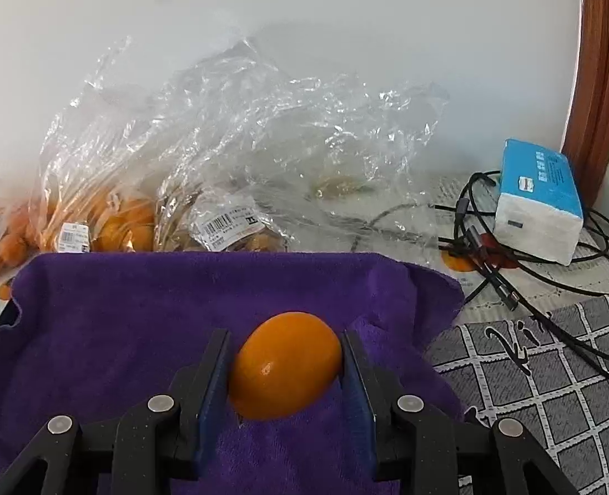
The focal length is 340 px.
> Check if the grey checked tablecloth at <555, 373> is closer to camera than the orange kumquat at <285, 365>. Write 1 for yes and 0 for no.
0
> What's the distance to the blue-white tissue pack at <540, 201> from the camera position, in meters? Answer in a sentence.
Looking through the camera, the blue-white tissue pack at <540, 201> is about 0.247 m away.
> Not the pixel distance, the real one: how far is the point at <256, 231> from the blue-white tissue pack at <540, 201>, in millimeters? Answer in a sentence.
A string stretched from the point at <256, 231> to the blue-white tissue pack at <540, 201> would measure 251 mm.
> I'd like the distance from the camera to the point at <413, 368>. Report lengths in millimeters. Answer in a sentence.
Along the camera's viewing axis, the point at <413, 368> is 175 mm out.
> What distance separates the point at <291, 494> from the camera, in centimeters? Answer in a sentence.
Looking through the camera, the point at <291, 494> is about 15.3 cm away.
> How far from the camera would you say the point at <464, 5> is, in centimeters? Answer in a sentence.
The point at <464, 5> appears at a camera distance of 27.0 cm.
